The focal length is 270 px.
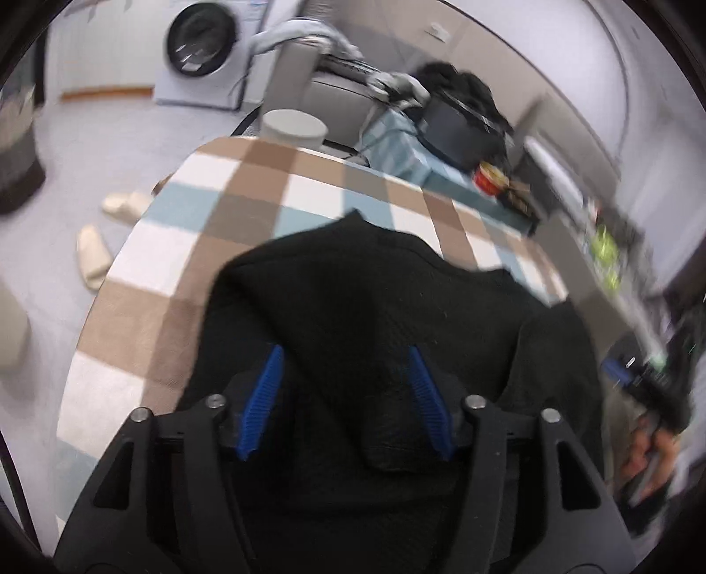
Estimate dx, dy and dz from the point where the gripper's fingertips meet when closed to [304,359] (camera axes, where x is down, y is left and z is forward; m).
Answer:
(0.019, 0.028, 0.045)

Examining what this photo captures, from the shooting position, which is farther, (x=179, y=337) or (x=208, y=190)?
(x=208, y=190)

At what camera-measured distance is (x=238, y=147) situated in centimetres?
34.1

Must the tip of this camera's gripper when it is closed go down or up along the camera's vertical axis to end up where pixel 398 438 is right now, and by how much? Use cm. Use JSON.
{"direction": "down", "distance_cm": 7.4}

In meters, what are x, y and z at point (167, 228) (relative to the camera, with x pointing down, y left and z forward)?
(-0.051, 0.176, 0.224)

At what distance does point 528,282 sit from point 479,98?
175.8cm

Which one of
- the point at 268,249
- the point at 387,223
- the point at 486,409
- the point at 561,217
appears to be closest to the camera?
the point at 486,409

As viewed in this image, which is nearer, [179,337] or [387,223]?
[179,337]

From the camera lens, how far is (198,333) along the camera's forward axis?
18.3cm

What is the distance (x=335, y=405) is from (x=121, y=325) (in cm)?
17.5

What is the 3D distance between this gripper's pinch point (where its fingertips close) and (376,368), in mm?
68

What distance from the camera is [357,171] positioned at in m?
0.41

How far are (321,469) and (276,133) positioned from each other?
49.12 inches

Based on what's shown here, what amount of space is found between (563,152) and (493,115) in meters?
1.68

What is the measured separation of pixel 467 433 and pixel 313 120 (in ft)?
4.76

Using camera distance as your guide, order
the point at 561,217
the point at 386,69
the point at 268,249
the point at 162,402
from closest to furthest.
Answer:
1. the point at 162,402
2. the point at 268,249
3. the point at 561,217
4. the point at 386,69

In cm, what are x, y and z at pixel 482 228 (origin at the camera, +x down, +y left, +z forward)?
(-9.7, -26.0, 46.6)

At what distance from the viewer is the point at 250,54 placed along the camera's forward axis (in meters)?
1.14

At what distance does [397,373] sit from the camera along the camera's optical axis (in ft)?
0.62

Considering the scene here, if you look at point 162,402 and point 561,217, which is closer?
point 162,402

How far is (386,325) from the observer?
210mm

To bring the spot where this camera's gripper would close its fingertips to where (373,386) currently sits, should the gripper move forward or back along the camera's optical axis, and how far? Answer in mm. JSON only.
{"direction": "forward", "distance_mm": 49}

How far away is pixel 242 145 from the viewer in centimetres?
34.7

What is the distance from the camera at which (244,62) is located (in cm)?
117.8

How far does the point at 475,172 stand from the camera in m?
0.95

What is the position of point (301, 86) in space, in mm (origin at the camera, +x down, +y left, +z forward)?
(-1022, 238, 1160)

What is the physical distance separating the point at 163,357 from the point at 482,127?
1103mm
